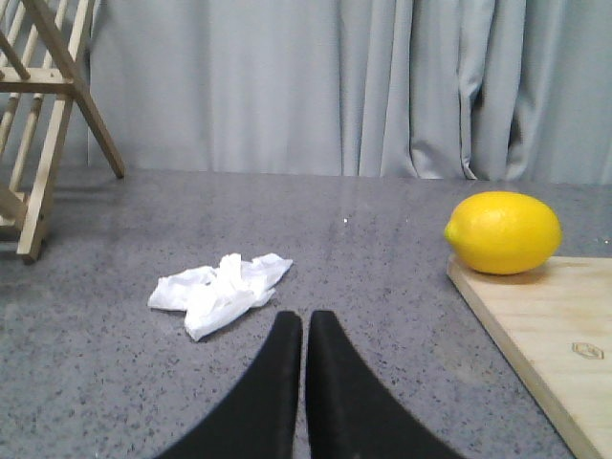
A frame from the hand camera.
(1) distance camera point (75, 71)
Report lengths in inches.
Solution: 18 inches
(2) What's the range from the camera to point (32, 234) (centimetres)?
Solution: 40 centimetres
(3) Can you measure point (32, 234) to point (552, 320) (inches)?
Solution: 16 inches
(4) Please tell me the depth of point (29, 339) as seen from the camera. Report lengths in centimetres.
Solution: 30 centimetres
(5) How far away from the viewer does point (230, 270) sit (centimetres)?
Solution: 37 centimetres
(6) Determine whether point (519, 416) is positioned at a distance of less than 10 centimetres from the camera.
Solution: no
